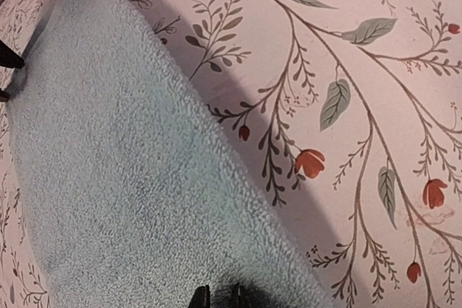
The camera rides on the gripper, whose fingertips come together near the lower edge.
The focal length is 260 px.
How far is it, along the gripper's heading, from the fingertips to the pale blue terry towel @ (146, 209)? 3.5 centimeters
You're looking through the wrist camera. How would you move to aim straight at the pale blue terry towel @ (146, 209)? 3.4 centimeters left / 1.6 centimeters up
